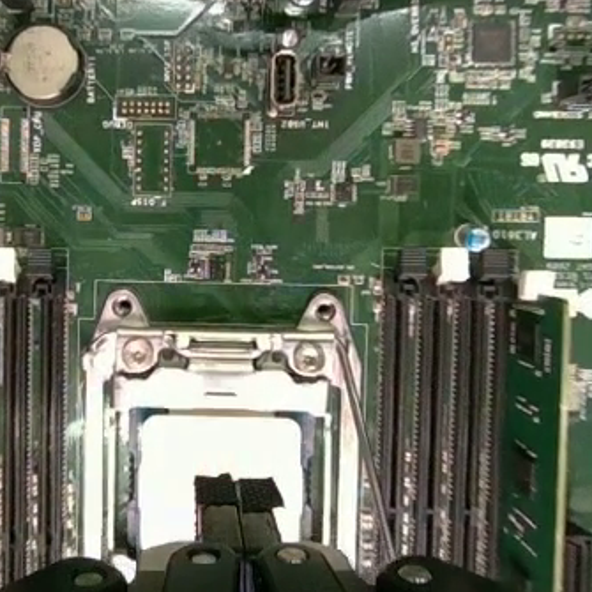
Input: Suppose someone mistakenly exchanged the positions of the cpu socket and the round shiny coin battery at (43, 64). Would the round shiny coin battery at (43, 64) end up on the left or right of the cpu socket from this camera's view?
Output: Right
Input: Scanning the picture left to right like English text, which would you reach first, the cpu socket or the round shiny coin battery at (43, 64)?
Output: The round shiny coin battery
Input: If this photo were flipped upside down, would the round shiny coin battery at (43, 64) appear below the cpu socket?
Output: Yes
